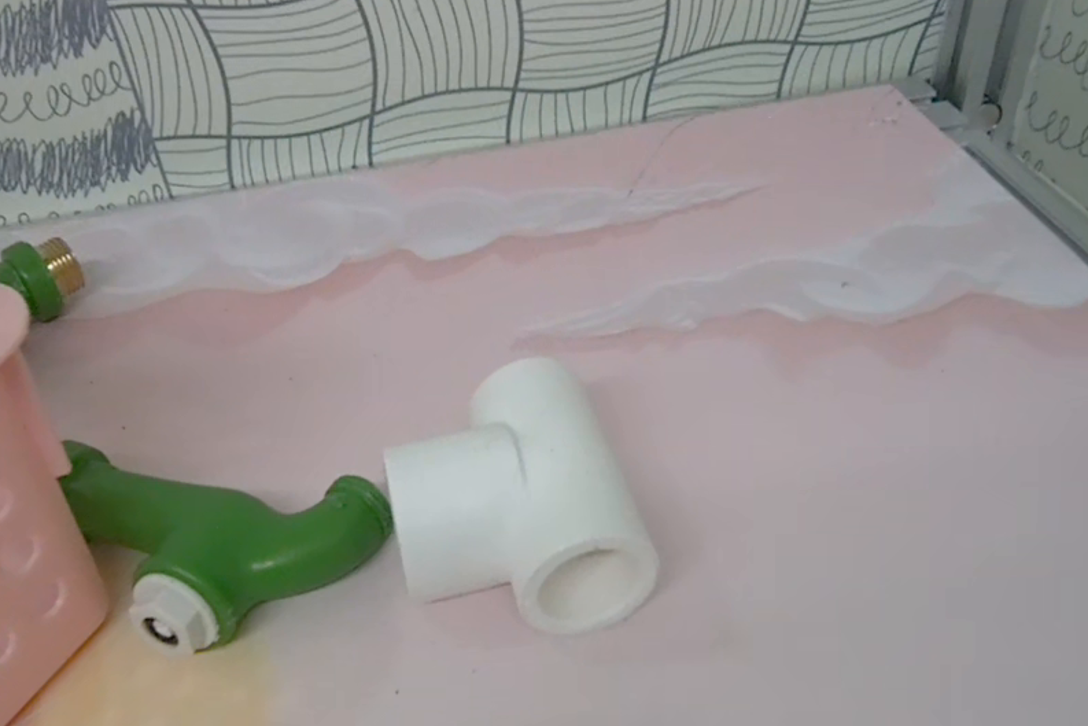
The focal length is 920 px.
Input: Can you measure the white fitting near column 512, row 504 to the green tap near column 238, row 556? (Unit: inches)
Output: ~3in
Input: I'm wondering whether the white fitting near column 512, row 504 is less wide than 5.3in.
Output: yes
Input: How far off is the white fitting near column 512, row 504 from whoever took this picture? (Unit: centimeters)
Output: Around 22cm.
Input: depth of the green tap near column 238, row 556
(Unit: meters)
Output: Close to 0.23m.
